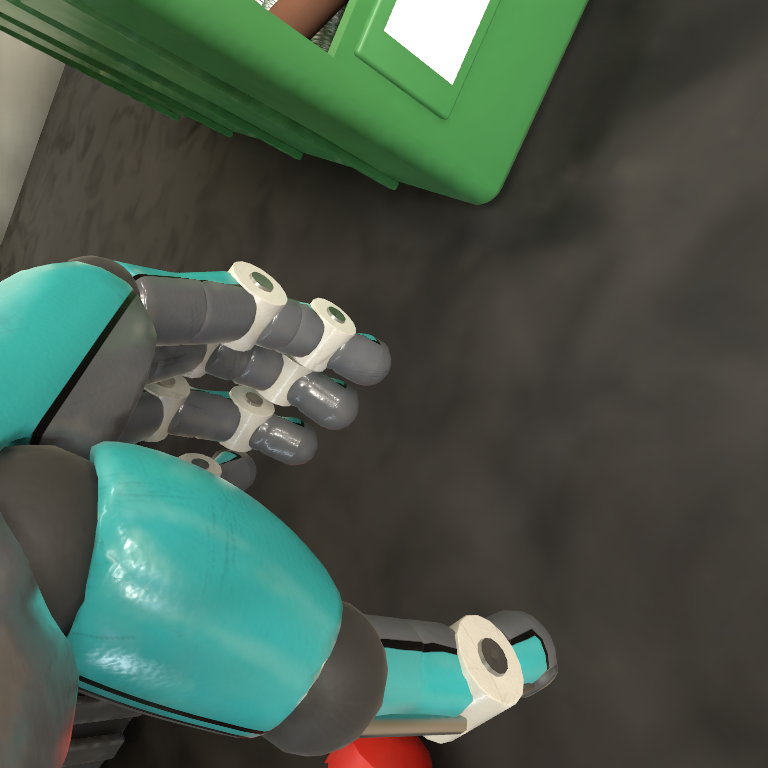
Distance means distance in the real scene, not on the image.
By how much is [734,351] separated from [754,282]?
1.5 cm

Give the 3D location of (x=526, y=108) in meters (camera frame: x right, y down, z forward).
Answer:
(0.039, -0.075, 0.194)

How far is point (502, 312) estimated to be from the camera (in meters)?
0.194

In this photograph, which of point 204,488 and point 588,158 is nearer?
point 204,488

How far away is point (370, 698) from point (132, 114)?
1.370 ft

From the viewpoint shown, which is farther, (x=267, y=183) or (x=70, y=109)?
(x=70, y=109)

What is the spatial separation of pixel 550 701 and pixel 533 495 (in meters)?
0.047

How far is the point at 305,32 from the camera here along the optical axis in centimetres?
23.9

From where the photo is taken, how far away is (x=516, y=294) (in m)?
0.192

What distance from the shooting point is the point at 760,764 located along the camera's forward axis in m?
0.131

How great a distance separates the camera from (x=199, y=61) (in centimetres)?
16.3

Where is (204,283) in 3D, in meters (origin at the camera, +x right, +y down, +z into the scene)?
(-0.025, -0.014, 0.100)

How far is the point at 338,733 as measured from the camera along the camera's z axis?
0.066 metres

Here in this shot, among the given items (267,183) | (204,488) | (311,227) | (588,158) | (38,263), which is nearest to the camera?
(204,488)

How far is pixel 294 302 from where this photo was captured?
11.7 centimetres

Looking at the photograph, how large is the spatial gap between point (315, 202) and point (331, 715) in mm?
225

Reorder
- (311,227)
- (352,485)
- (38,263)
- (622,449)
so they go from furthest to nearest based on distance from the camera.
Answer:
(38,263) → (311,227) → (352,485) → (622,449)

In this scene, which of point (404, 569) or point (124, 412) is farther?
point (404, 569)

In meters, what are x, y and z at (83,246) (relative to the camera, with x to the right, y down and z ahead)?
(-0.179, -0.082, 0.423)

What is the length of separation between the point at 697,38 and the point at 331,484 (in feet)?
0.519

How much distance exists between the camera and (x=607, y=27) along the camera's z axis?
189 mm

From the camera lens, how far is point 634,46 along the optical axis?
0.182 meters

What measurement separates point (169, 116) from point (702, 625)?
31.6cm
